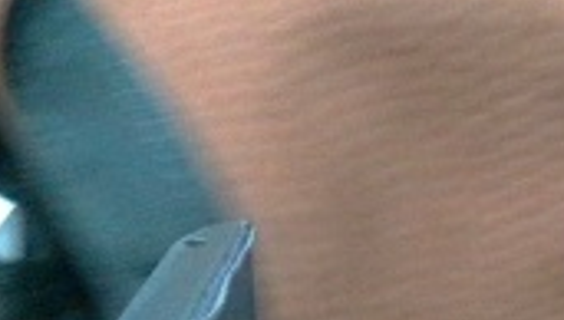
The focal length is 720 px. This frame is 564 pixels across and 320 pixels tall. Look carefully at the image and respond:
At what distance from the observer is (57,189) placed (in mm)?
176

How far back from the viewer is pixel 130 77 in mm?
170

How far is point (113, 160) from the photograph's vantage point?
17.0 cm

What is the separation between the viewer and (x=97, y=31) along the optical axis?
17.6cm

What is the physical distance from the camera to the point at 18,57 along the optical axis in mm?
184

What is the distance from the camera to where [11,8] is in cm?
18.8
